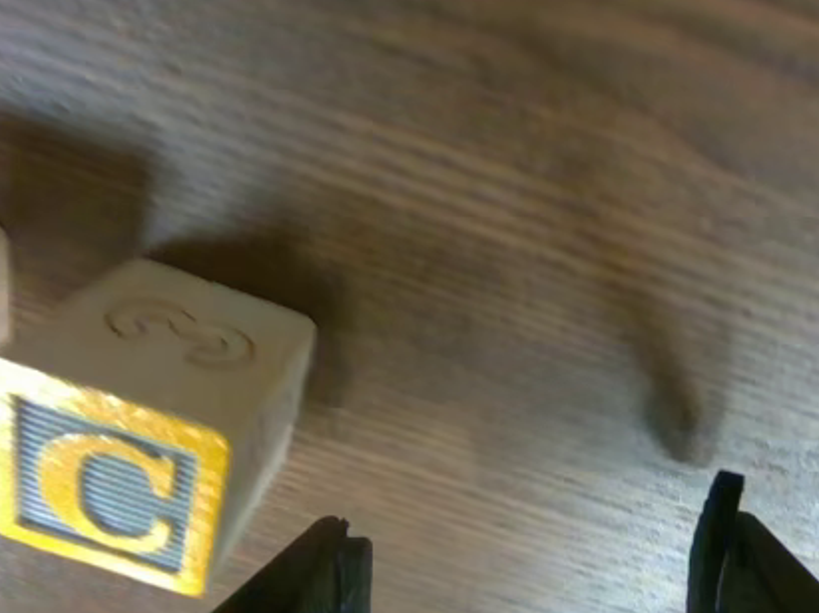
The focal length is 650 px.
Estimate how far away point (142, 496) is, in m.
0.080
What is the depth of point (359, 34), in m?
0.080
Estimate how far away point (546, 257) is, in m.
0.091
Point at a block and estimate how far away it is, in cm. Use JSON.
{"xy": [138, 399], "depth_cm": 7.6}
